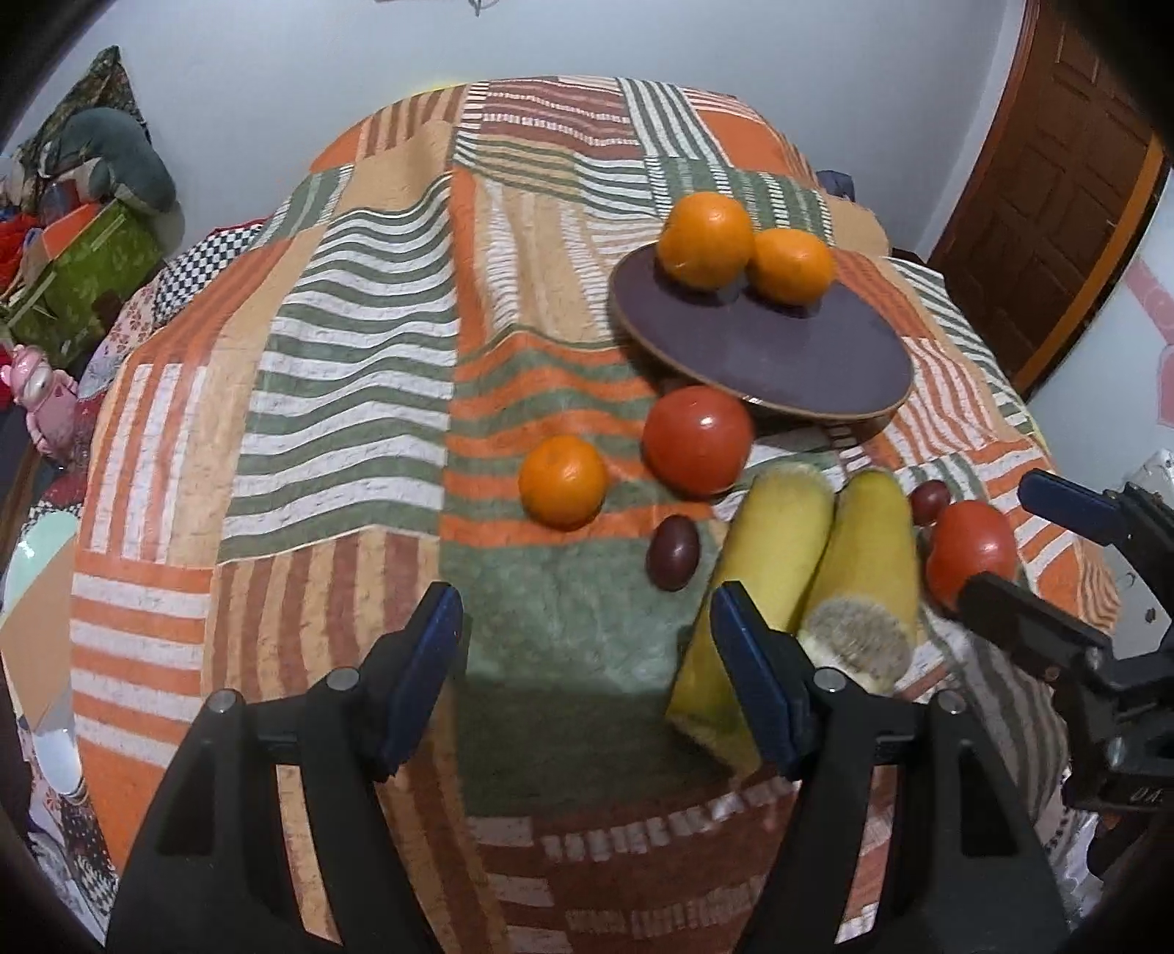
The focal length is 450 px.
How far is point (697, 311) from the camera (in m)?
0.257
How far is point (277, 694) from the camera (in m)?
0.118
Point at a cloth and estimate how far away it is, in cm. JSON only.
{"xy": [312, 448], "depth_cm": 18.5}
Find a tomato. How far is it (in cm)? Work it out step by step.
Position in the image: (698, 432)
Edge pixels: (676, 491), (715, 388)
Apparent size = √((715 − 676)² + (491 − 388)²) = 110 px
Actual size ≈ 4.5 cm
Depth = focal length × actual size / apparent size = 450 × 4.5 / 110 = 18.4 cm
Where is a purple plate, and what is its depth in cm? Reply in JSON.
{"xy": [833, 359], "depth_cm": 23.8}
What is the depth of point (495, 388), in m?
0.214
